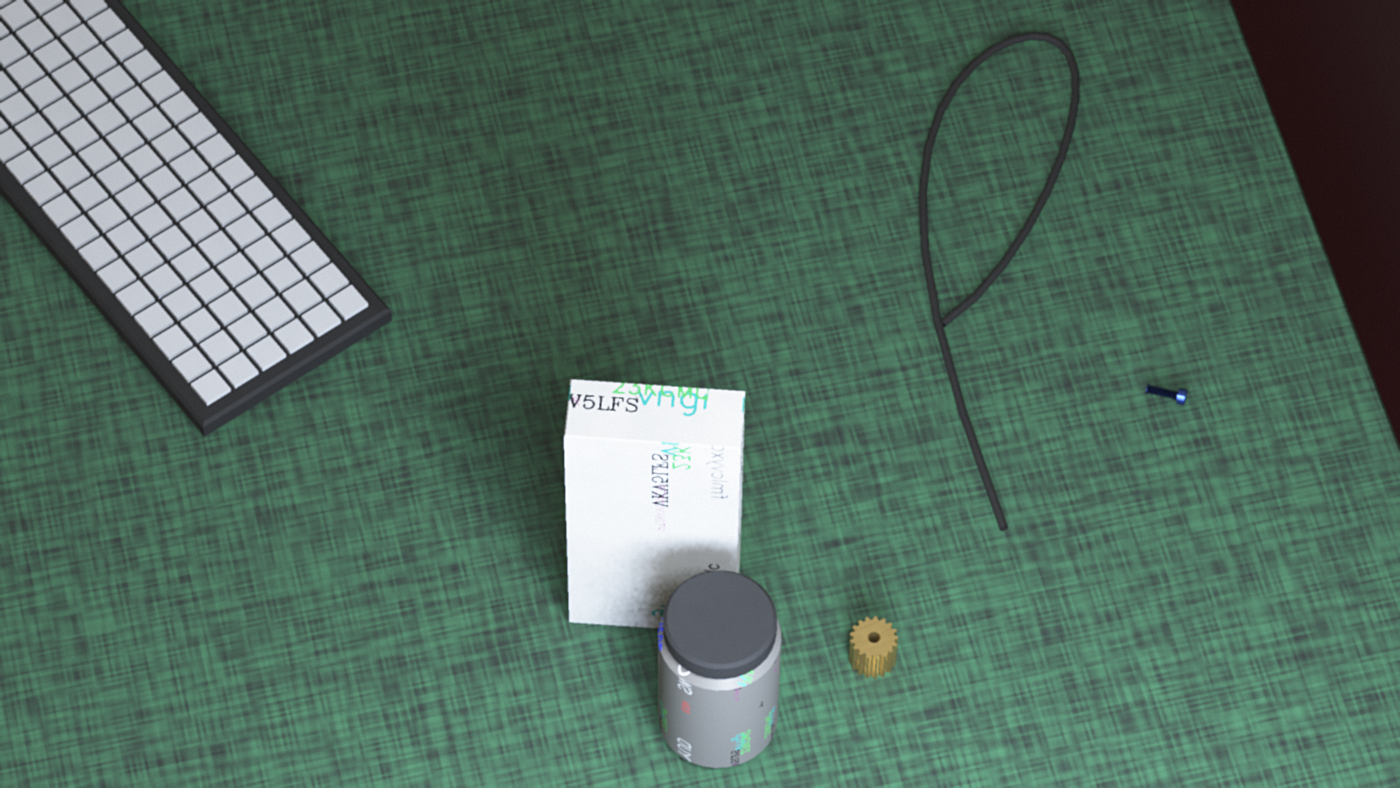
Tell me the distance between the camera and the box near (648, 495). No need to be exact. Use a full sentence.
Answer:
In camera coordinates, the box near (648, 495) has a depth of 9 ft.
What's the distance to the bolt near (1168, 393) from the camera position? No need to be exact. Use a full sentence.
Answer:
Looking through the camera, the bolt near (1168, 393) is about 9 ft away.
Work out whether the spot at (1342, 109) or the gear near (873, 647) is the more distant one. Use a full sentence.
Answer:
Of the spot at (1342, 109) and the gear near (873, 647), the one sitting further away is the spot at (1342, 109).
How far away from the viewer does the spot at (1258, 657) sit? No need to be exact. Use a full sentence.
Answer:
From the lens, the spot at (1258, 657) is about 9 ft away.
